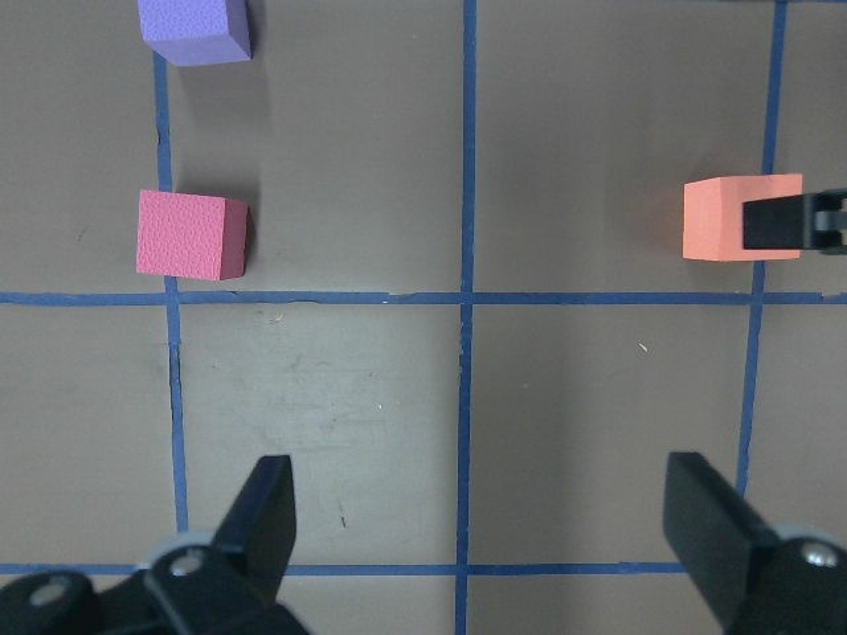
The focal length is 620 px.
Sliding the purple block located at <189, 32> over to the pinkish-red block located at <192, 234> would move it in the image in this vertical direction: down.
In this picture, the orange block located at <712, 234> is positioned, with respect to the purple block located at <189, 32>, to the right.
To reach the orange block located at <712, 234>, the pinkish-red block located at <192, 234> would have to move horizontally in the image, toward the right.
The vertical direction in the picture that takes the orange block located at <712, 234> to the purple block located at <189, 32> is up.
